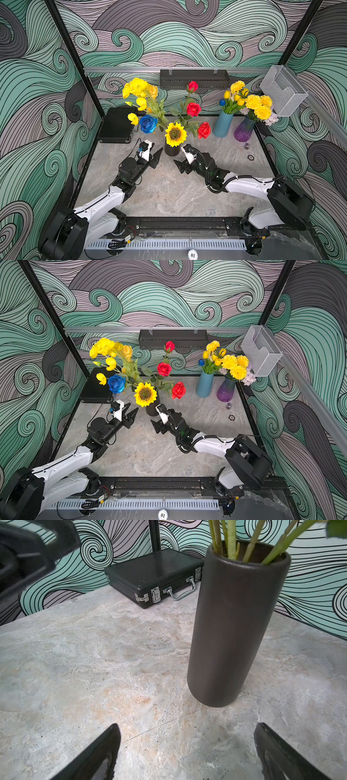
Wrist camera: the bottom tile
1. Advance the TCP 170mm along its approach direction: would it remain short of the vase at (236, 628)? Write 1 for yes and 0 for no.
0
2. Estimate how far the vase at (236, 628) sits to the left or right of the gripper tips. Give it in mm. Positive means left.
-50
